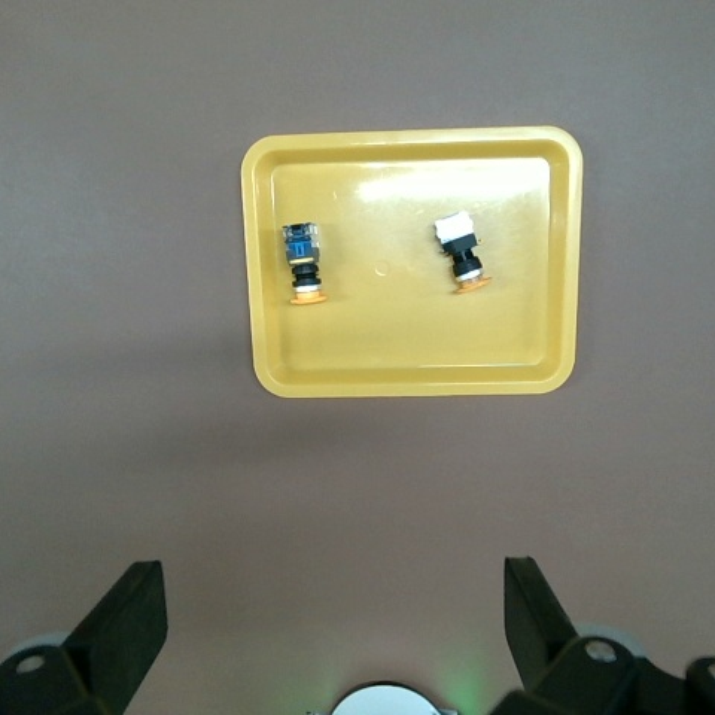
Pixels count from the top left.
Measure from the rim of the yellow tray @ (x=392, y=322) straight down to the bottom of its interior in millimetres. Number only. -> 23
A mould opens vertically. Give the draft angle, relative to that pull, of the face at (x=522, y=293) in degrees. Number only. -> 89
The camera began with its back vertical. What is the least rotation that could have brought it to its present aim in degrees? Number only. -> 78
